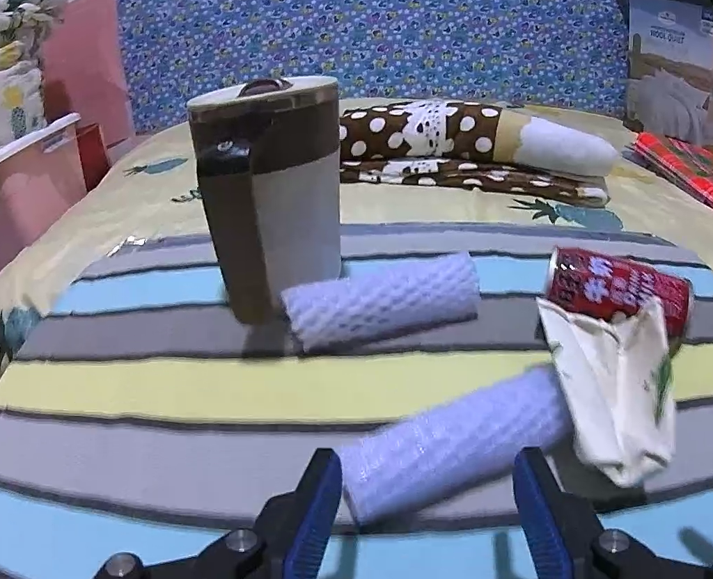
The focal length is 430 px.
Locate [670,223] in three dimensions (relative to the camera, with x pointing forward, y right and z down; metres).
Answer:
(0.538, 0.484, -0.123)

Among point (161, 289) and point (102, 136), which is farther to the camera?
point (102, 136)

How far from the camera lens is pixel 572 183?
59.8 centimetres

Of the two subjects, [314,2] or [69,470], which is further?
[314,2]

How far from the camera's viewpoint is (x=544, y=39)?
110.0 centimetres

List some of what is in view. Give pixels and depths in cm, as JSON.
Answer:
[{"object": "striped table", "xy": [83, 530], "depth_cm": 14.4}, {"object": "mug", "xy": [271, 196], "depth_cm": 21.3}]

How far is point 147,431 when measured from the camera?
0.634ft

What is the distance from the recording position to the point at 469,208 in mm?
566

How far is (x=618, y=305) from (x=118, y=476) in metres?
0.27

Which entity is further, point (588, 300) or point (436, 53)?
point (436, 53)

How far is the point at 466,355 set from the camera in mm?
223

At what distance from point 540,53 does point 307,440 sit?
1.38 m

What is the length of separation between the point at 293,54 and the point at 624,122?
3.611 ft

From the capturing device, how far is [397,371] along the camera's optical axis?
218 mm

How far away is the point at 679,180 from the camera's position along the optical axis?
68.3cm

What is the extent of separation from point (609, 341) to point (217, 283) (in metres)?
0.26

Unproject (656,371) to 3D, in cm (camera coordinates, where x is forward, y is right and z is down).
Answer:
(14.5, 12.4, 3.1)

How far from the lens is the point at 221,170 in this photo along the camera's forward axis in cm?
17.4
